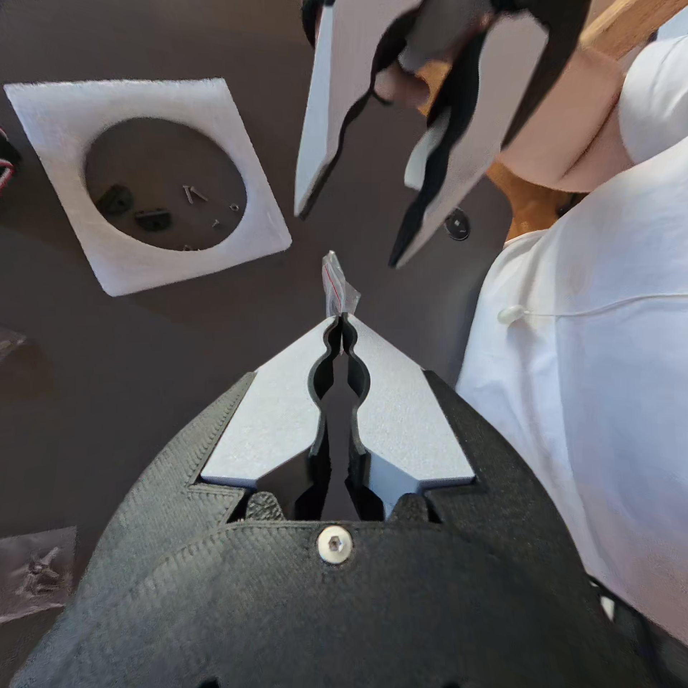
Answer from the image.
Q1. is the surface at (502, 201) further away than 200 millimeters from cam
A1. yes

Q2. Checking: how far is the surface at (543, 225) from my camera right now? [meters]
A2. 2.025 meters

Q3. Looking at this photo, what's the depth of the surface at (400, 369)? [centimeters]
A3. 9.6 centimeters

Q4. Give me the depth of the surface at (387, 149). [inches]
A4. 10.3 inches

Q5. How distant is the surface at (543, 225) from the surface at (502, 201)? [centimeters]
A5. 220.7 centimeters

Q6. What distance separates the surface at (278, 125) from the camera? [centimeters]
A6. 22.3 centimeters

